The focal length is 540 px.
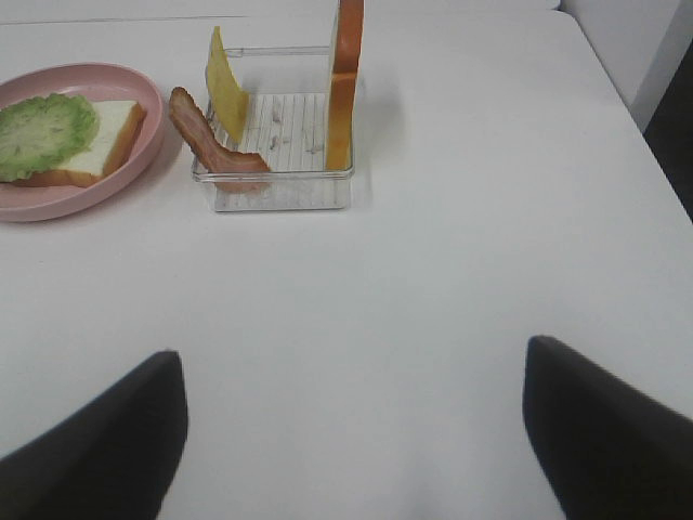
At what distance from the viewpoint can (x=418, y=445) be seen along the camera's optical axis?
1.119 feet

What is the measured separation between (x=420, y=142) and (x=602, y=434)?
46.0cm

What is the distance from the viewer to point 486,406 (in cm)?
35.7

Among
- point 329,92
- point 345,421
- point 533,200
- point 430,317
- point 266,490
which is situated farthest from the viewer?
point 533,200

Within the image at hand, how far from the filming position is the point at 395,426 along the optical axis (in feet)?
1.147

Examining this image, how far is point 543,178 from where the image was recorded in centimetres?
49.3

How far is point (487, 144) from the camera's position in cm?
52.5

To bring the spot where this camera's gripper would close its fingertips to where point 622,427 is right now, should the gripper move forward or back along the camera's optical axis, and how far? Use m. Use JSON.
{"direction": "back", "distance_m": 0.037}

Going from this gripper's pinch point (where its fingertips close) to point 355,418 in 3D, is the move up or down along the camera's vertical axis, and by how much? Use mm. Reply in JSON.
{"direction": "down", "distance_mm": 85}

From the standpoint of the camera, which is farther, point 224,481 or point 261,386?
point 261,386

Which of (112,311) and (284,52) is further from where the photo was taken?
(284,52)

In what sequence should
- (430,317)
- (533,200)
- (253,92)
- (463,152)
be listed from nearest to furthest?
1. (430,317)
2. (533,200)
3. (463,152)
4. (253,92)

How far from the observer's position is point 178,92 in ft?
1.406

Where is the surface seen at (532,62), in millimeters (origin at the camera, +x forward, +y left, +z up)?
(610, -208, 199)

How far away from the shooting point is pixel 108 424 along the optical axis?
87mm

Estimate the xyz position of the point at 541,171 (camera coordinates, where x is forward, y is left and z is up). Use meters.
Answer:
(0.498, -0.179, 0.063)

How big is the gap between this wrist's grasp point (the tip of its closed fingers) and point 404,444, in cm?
24.5

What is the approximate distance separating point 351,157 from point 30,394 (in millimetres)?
293

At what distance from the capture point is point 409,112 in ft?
1.834

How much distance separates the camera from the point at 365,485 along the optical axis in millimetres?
327

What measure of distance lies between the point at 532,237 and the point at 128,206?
0.350 m

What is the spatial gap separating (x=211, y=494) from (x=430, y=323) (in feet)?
0.602

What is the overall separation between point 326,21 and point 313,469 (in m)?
0.533

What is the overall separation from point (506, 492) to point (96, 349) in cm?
29.1

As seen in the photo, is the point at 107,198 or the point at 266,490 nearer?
the point at 266,490

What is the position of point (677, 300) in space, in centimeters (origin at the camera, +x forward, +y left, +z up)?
(40.7, -24.6, -4.5)

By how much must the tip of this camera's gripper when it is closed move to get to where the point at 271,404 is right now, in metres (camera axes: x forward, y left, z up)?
(0.241, 0.050, -0.078)
